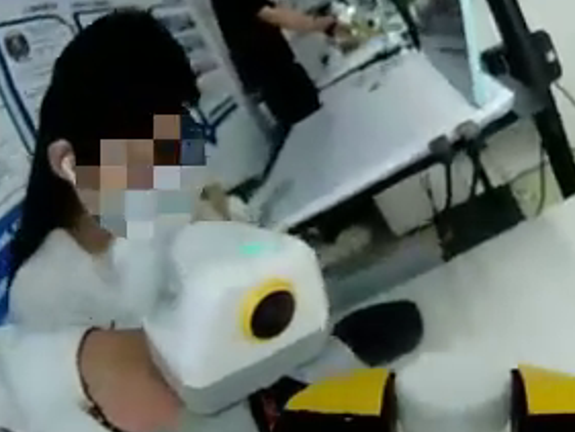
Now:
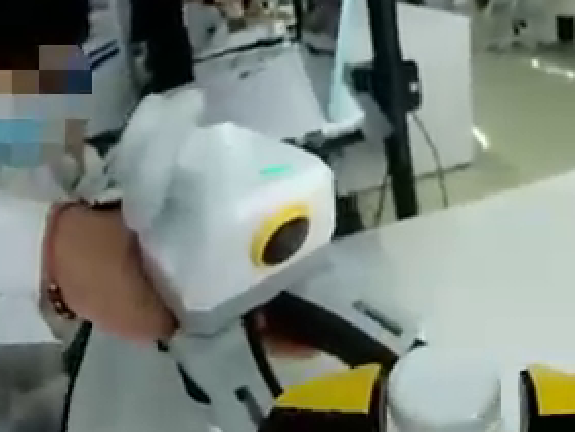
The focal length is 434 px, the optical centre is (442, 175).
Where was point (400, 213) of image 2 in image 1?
[564, 191]
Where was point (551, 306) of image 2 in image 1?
out of view
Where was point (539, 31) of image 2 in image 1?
out of view
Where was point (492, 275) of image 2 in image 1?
out of view
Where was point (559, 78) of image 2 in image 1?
out of view
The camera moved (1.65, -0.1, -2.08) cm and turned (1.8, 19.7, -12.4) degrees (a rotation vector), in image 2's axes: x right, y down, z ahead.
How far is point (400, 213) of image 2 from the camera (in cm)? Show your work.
In image 1: (564, 191)
Lens distortion: small
Without the rotation = (564, 191) rotated by (-1.8, -19.7, 12.4) degrees = (405, 213)
Parallax in x = 405 − 400 = 5 px, too small to triangulate
Estimated depth ≈ 59.5 cm
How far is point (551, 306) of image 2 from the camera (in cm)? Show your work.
In image 1: out of view, so can't triangulate
Estimated depth ≈ 35.9 cm
